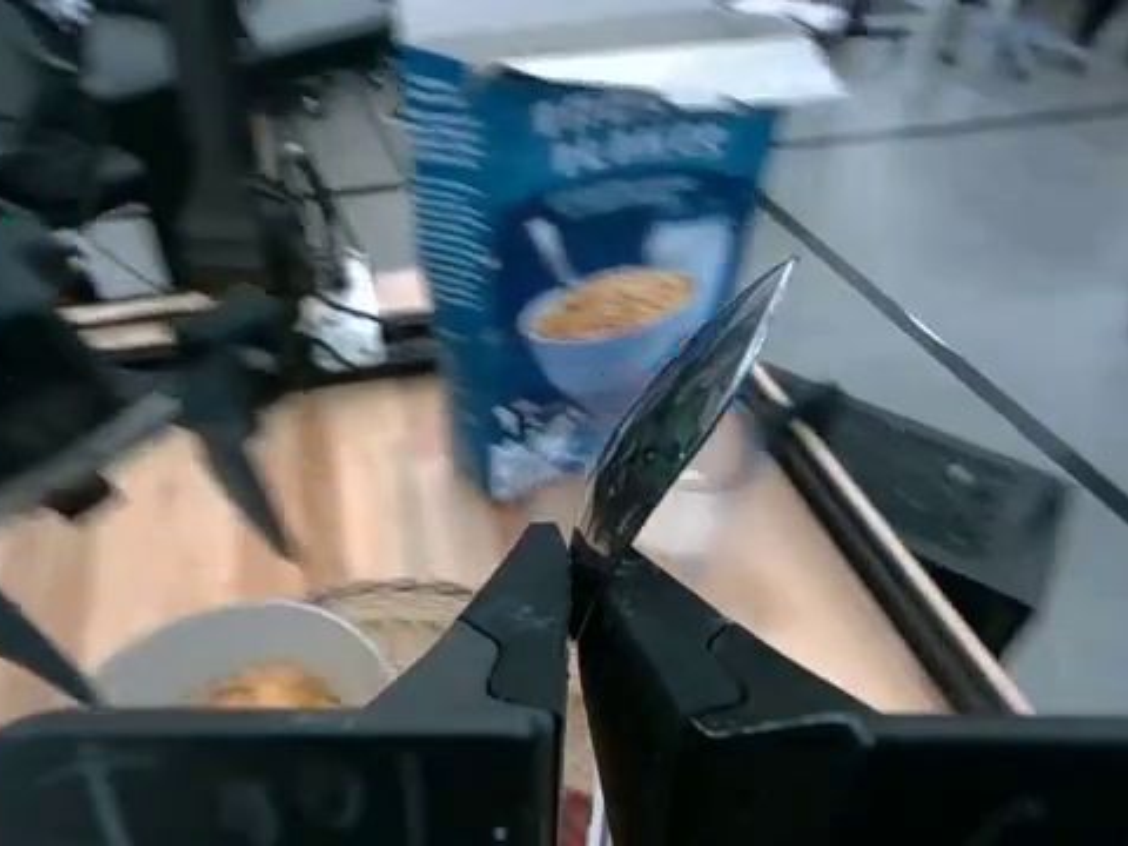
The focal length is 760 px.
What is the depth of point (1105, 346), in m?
2.267
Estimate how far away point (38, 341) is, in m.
0.246
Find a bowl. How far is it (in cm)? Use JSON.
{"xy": [243, 635], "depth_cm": 41.2}
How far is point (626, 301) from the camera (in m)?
0.514
